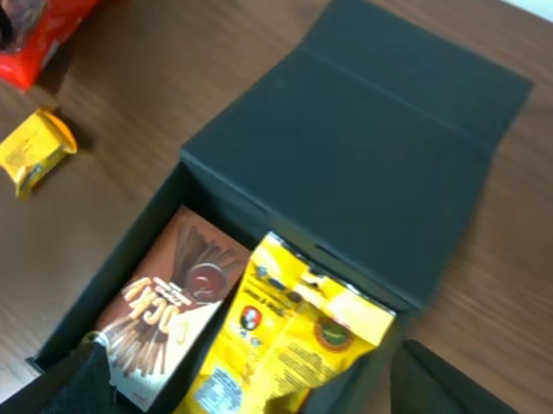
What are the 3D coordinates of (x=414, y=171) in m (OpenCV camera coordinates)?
(0.108, -0.029, 0.372)

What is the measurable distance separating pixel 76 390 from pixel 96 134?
394 millimetres

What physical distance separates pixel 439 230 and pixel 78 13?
1.271ft

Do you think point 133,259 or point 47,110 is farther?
point 47,110

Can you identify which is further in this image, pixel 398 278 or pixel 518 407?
pixel 518 407

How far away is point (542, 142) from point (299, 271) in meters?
0.242

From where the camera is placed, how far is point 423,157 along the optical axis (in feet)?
1.259

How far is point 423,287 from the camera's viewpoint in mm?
305

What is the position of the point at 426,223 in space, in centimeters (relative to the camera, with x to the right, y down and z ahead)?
(10.8, 1.2, 34.0)

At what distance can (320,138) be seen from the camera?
368mm

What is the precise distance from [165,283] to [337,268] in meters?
0.135

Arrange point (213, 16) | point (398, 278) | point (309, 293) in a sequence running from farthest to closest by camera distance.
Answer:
point (213, 16) > point (309, 293) > point (398, 278)

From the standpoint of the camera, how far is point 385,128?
39.5 centimetres

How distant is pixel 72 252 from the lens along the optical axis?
0.401 metres

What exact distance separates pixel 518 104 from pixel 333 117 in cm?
16.9

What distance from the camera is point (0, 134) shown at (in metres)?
0.433

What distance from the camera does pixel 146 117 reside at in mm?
431

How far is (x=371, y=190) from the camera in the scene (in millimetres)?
348

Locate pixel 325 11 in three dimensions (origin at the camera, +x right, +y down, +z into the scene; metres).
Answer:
(0.047, -0.191, 0.451)

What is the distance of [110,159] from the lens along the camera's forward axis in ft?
1.384

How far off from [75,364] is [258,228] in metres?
0.306

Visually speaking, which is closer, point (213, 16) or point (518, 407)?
point (518, 407)

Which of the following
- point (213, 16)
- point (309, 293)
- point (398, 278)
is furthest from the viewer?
point (213, 16)
